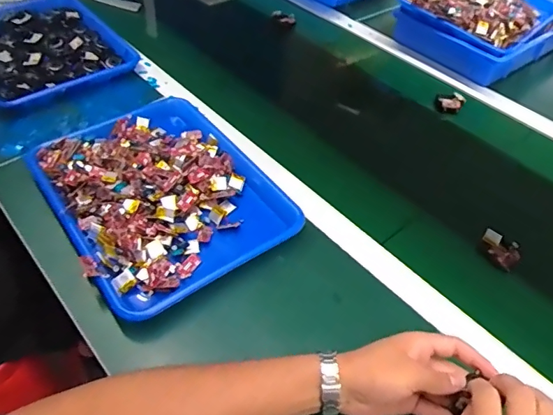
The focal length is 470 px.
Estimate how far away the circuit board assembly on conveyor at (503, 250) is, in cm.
59.4
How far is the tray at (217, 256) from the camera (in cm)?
61.1
